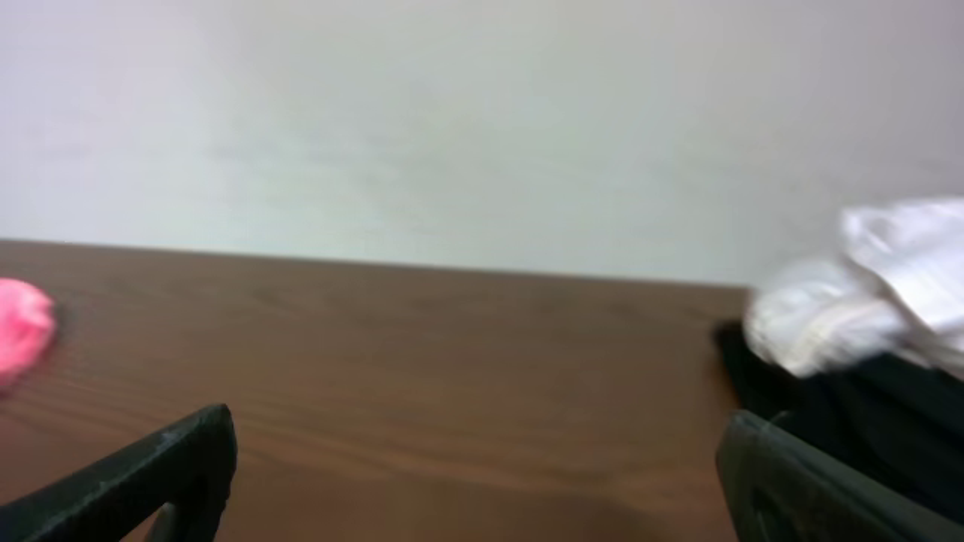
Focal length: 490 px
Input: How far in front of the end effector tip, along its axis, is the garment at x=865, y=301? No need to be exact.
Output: Roughly 18 cm.
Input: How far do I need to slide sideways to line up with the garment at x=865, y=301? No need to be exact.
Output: Right: 23 cm.
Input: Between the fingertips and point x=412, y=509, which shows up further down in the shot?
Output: Point x=412, y=509.
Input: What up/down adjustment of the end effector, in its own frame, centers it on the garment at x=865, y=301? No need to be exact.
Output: Down: 7 cm.
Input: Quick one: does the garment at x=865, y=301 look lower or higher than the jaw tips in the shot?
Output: Higher.
